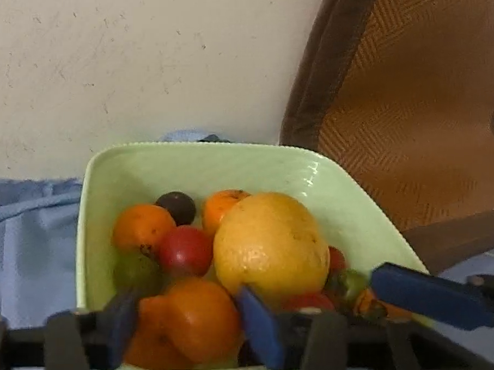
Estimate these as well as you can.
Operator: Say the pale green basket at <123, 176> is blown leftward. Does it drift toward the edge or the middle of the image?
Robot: The edge
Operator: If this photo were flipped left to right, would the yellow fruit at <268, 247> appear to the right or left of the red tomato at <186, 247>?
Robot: Left
